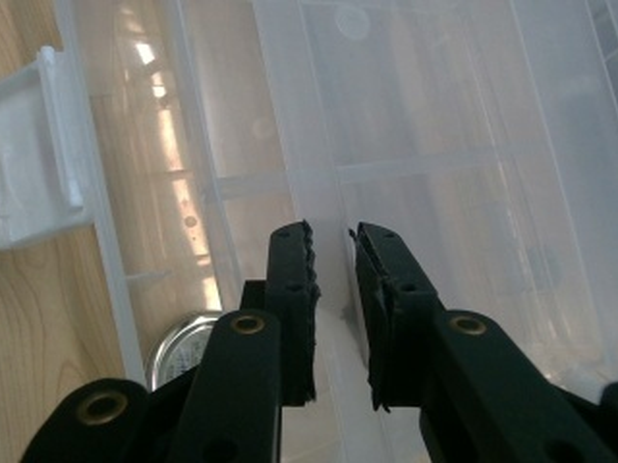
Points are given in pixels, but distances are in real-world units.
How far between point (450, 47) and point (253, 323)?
19.1 centimetres

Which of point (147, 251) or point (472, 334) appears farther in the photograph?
point (147, 251)

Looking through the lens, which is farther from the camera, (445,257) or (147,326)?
(147,326)

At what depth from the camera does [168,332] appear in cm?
23.3

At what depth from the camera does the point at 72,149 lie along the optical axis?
0.493 feet

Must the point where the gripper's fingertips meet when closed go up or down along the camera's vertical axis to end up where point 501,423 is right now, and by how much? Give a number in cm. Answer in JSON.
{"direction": "down", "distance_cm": 1.7}

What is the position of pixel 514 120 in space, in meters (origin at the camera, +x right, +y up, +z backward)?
(0.105, 0.057, -0.218)

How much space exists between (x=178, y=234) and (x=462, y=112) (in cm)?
17.2

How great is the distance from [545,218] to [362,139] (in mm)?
113

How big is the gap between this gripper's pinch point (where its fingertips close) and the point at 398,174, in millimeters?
84

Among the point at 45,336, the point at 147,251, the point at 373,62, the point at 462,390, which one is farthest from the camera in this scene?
the point at 147,251

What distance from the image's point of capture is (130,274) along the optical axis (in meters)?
0.239

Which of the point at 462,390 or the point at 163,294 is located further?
the point at 163,294

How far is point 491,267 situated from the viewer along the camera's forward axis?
0.679 ft

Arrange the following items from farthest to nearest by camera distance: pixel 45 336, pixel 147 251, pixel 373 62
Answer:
pixel 147 251, pixel 45 336, pixel 373 62

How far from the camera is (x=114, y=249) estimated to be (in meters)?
0.151

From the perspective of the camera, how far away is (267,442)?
49mm

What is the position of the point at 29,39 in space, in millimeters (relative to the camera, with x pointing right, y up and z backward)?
(-164, 113, -239)

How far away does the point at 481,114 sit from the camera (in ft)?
0.693

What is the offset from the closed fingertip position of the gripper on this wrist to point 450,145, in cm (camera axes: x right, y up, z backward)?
(6.2, 4.7, -8.7)

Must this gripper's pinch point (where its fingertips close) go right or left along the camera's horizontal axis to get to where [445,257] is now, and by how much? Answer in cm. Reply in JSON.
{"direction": "right", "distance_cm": 5.6}

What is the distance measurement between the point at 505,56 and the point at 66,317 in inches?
10.64

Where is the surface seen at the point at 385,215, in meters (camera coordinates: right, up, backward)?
(0.031, 0.007, -0.176)

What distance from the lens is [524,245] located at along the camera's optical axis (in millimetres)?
214

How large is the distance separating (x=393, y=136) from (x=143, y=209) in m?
0.153

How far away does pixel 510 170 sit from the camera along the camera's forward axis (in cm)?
21.5

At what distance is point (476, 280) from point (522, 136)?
80 mm
